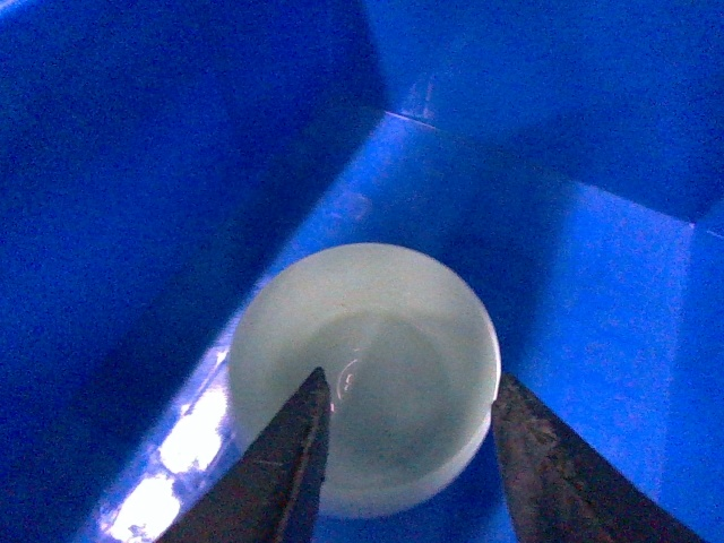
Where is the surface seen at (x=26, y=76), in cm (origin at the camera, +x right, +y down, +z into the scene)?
(-12.6, -7.4, 16.5)

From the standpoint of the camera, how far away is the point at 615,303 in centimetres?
29.1

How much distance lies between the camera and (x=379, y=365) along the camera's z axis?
9.02 inches

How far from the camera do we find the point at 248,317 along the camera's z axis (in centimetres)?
18.9

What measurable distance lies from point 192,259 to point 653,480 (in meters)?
0.291

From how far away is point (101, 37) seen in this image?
0.603ft

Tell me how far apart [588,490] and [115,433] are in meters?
0.238

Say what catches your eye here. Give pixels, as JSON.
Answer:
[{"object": "bowl", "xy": [364, 375]}]

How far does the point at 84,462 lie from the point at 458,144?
0.323 m

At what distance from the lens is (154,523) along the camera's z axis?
215mm

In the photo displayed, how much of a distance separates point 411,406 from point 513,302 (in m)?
0.111

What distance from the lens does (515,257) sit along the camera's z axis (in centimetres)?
30.8

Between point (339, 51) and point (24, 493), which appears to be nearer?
point (24, 493)

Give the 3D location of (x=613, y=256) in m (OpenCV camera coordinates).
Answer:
(0.167, -0.016, 0.310)

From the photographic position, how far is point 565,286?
29.6 cm

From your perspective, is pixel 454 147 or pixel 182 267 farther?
pixel 454 147

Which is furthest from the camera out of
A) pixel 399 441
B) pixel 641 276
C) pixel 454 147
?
pixel 454 147

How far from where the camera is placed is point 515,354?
0.270 meters
